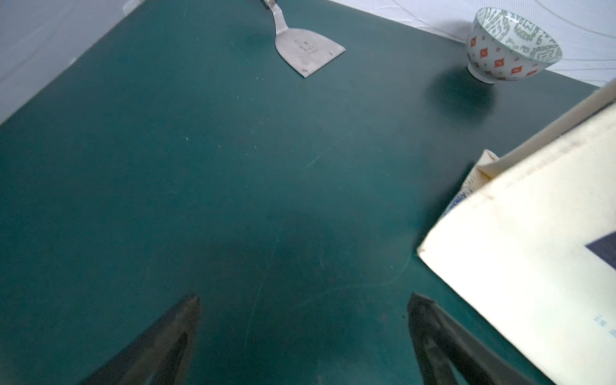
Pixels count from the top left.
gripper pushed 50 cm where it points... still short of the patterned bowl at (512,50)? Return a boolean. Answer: false
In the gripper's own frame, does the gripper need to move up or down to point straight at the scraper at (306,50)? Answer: up
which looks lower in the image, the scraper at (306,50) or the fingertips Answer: the fingertips
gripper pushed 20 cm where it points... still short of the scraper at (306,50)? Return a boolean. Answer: true
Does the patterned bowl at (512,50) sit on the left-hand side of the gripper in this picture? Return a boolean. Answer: false
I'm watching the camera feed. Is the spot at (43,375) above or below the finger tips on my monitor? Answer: below
